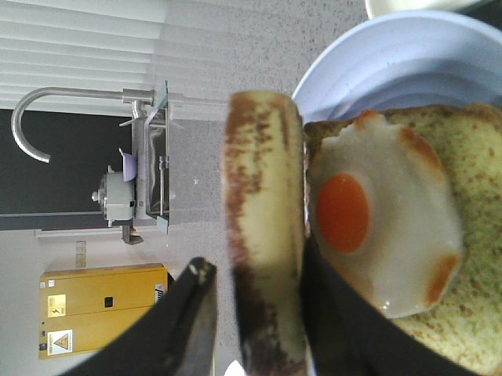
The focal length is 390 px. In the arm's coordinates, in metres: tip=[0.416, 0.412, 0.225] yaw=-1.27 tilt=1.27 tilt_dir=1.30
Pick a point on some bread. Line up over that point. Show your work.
Bread: at (263, 228)
Going straight down, the gripper lands at: (438, 276)
Error right in the picture ≈ 0.017 m, after correcting for the viewing angle (in raw pixels, the point is left of the landing spot)
Error up in the picture ≈ 0.016 m
Picture right, in the arm's axes = (cos(yaw), sin(yaw)) = (cos(-1.27), sin(-1.27)) = (0.296, -0.955)
Picture up, in the arm's axes = (-sin(yaw), cos(yaw)) = (0.955, 0.296)
Move = error right · picture right + error up · picture up = 0.017 · (0.296, -0.955) + 0.016 · (0.955, 0.296) = (0.020, -0.011) m
Target = tip + move = (0.416, 0.412) + (0.020, -0.011) = (0.436, 0.401) m
Distance to move = √(0.020² + (-0.011)²) = 0.023 m
Already lined up (within 0.02 m)? 0.023 ≥ 0.02, so no
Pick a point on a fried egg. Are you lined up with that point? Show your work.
Fried egg: at (383, 228)
Going straight down, the gripper lands at: (438, 276)
Error right in the picture ≈ -0.023 m
Error up in the picture ≈ 0.018 m
Picture right, in the arm's axes = (cos(yaw), sin(yaw)) = (cos(-1.27), sin(-1.27)) = (0.296, -0.955)
Picture up, in the arm's axes = (-sin(yaw), cos(yaw)) = (0.955, 0.296)
Move = error right · picture right + error up · picture up = -0.023 · (0.296, -0.955) + 0.018 · (0.955, 0.296) = (0.010, 0.027) m
Target = tip + move = (0.416, 0.412) + (0.010, 0.027) = (0.426, 0.439) m
Distance to move = √(0.010² + 0.027²) = 0.029 m
Lined up (within 0.02 m)? 0.029 ≥ 0.02, so no
